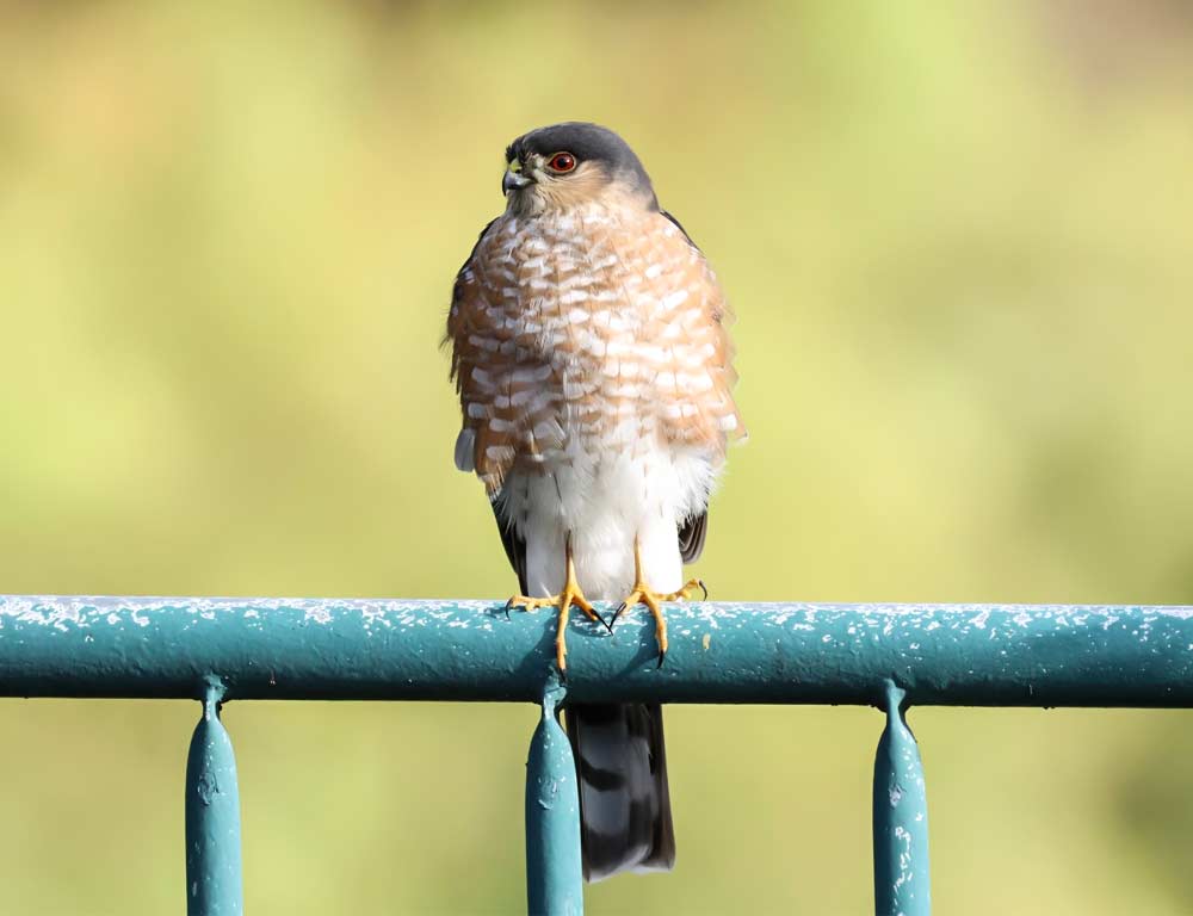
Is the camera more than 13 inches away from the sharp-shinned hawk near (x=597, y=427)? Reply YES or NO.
YES.

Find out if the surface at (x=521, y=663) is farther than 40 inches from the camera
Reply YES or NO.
NO.

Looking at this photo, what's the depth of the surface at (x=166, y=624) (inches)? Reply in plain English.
The surface at (x=166, y=624) has a depth from the camera of 22.5 inches.

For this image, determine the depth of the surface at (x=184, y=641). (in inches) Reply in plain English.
The z-distance from the camera to the surface at (x=184, y=641) is 22.5 inches.

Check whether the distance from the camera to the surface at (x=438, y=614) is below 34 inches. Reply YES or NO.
YES.

